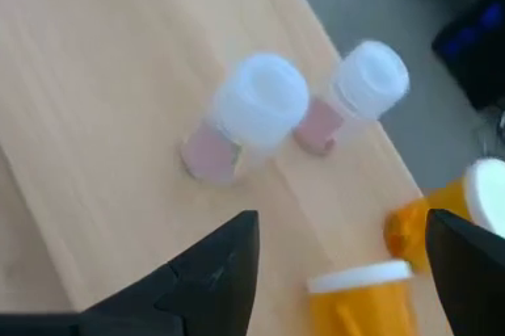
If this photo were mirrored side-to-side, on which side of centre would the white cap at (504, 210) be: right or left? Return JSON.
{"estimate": "left"}
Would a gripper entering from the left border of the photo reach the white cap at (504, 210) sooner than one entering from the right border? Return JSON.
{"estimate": "no"}
